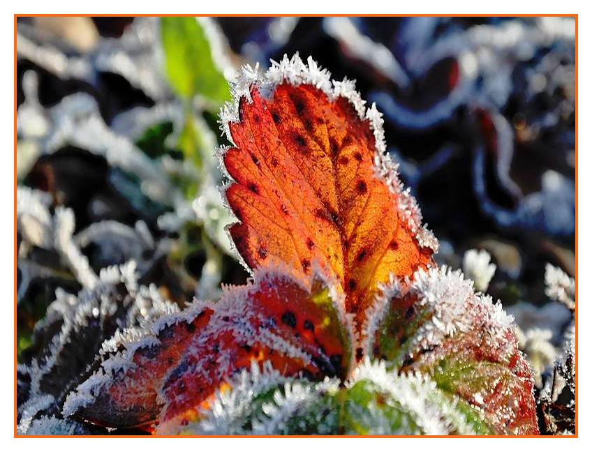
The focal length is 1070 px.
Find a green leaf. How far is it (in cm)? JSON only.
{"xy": [334, 405], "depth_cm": 14.5}
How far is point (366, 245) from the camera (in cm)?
16.4
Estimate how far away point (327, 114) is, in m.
0.159
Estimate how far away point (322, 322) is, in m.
0.155
